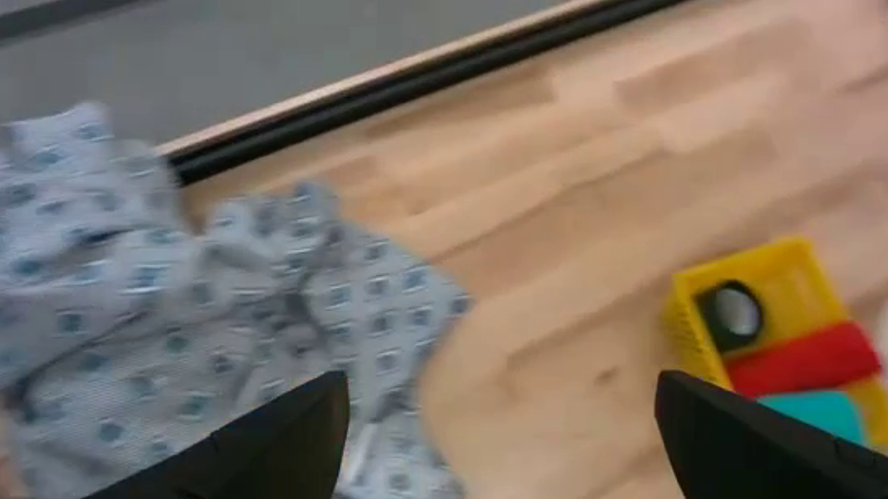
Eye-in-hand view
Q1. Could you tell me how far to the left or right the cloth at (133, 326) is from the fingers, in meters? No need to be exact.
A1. 0.19 m to the left

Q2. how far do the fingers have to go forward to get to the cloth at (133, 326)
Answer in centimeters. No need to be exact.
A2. 17 cm

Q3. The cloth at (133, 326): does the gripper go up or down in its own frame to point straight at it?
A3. down

